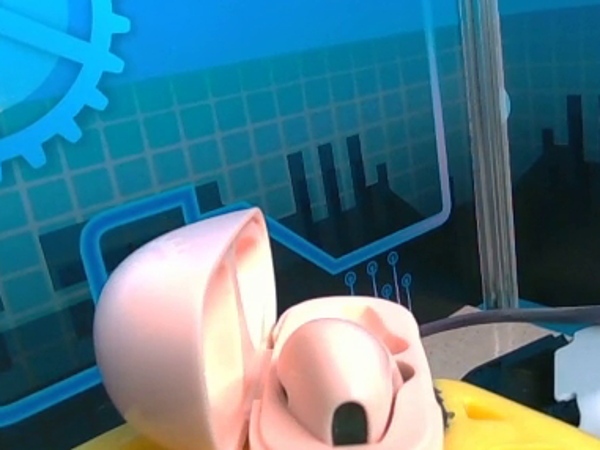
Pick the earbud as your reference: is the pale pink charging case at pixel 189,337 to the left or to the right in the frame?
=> left
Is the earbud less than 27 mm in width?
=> Yes
